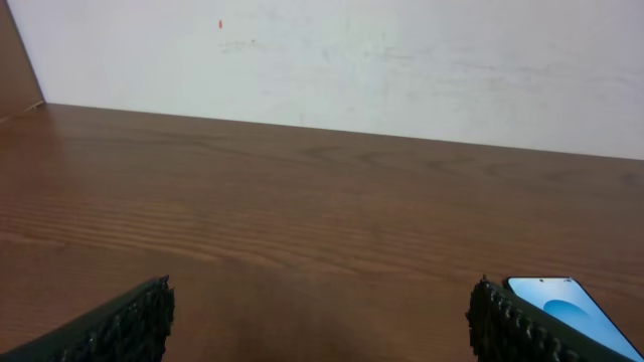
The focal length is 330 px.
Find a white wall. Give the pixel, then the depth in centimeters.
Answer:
[332,60], 55.1 centimeters

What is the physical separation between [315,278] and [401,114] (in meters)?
0.39

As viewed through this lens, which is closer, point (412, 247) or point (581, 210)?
point (412, 247)

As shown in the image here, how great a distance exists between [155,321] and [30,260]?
308 mm

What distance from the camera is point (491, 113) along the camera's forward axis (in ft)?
1.93

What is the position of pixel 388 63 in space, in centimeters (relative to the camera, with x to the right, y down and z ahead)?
(10.8, -19.8, 55.0)

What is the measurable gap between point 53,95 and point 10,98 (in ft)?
0.21

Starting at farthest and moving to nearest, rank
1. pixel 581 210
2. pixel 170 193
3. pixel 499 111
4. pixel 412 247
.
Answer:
pixel 499 111, pixel 581 210, pixel 170 193, pixel 412 247

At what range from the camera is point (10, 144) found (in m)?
0.47

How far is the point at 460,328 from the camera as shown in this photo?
277 millimetres

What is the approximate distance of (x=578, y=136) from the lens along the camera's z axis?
0.61 m

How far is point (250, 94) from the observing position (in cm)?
58.6

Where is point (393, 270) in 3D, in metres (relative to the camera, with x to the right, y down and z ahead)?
(0.069, 0.090, 0.327)

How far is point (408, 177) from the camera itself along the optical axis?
0.49 meters

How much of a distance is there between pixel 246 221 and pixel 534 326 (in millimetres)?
329

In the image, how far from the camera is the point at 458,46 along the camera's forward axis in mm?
532

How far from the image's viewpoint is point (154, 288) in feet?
0.30

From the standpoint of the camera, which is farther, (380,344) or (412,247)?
(412,247)
